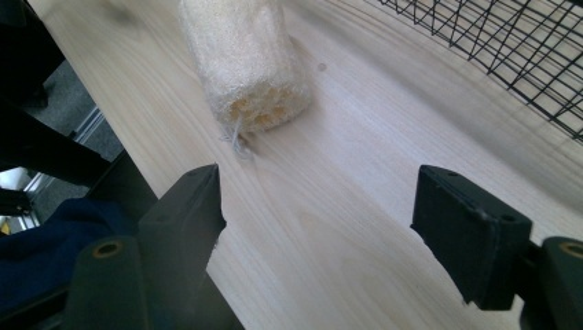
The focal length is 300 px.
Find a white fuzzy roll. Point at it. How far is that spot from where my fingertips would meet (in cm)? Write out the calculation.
Where the fingertips would meet: pixel (314, 182), depth ≈ 11.2 cm
White fuzzy roll: pixel (252, 74), depth ≈ 15.0 cm
Forward = object depth - fingertip depth = 15.0 - 11.2 = 3.8 cm
Right of the fingertips ≈ -2.8 cm
Down from the fingertips ≈ -5.2 cm
Total distance = sqrt(forward^2 + right^2 + down^2) = sqrt(3.8^2 + (-2.8)^2 + (-5.2)^2) = 7.0 cm
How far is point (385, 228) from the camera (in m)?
0.165
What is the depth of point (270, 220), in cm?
19.0
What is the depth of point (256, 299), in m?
0.182
